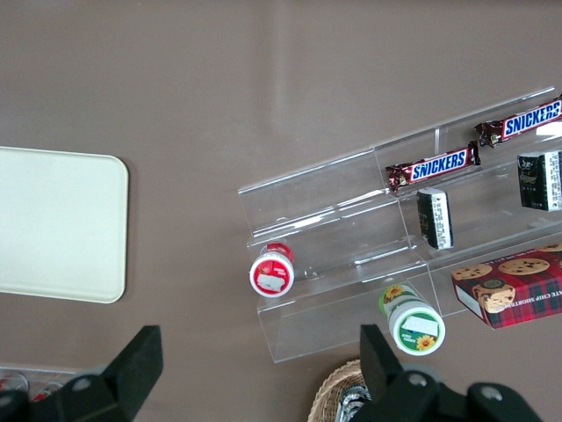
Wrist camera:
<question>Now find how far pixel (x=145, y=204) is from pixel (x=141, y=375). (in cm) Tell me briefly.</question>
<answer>Somewhere around 51.8 centimetres.</answer>
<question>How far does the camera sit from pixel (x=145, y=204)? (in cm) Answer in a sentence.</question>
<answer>Its depth is about 60.1 centimetres.</answer>
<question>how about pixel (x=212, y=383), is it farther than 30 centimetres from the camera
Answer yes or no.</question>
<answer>Yes.</answer>
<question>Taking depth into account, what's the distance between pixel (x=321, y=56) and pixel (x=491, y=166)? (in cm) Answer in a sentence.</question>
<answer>The distance is about 31.3 centimetres.</answer>
